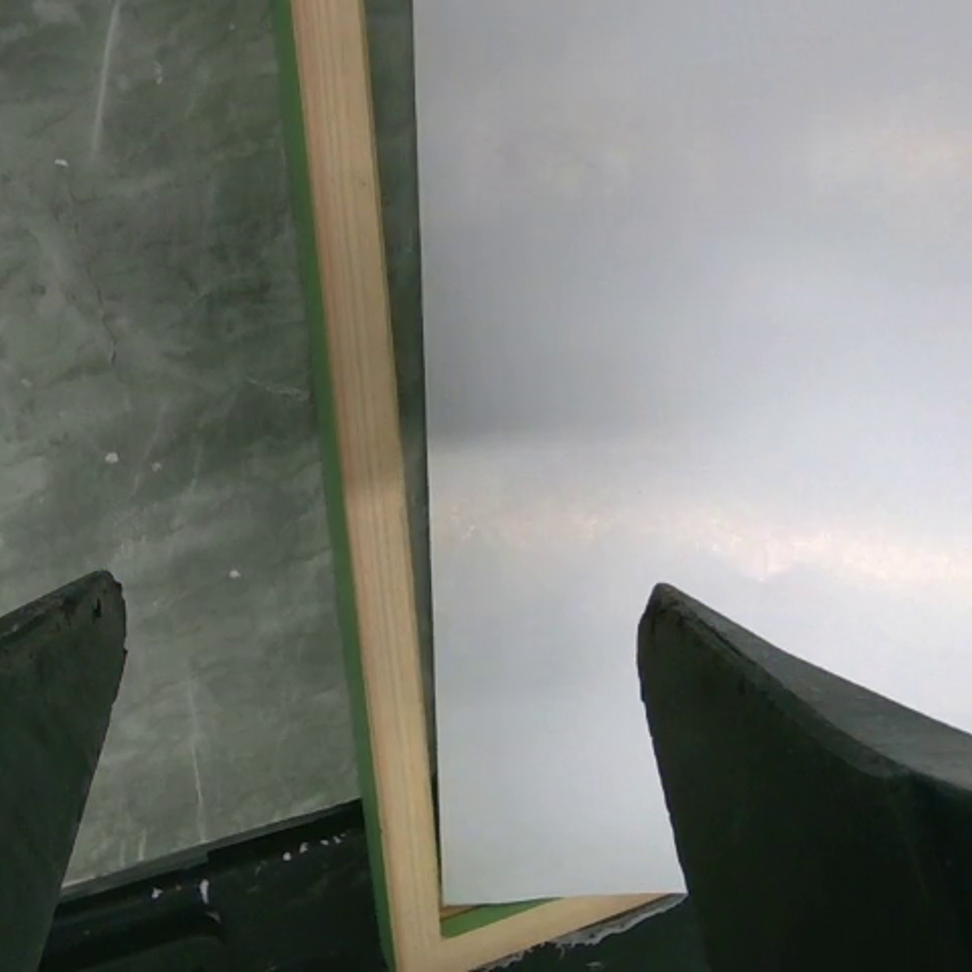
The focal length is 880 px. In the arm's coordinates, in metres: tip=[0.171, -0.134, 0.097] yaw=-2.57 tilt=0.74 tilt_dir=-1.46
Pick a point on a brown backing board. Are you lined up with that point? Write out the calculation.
Brown backing board: pixel (333, 86)
Going straight down, the gripper lands at: (265, 482)
Error right in the picture ≈ 0.012 m
Error up in the picture ≈ 0.093 m
Picture right, in the arm's axes = (cos(yaw), sin(yaw)) = (cos(-2.57), sin(-2.57)) = (-0.841, -0.541)
Picture up, in the arm's axes = (-sin(yaw), cos(yaw)) = (0.541, -0.841)
Move = error right * picture right + error up * picture up = 0.012 * (-0.841, -0.541) + 0.093 * (0.541, -0.841) = (0.040, -0.085) m
Target = tip + move = (0.171, -0.134) + (0.040, -0.085) = (0.211, -0.219) m
Distance to move = sqrt(0.040^2 + (-0.085)^2) = 0.094 m
Lined up (within 0.02 m)? 0.094 >= 0.02, so no
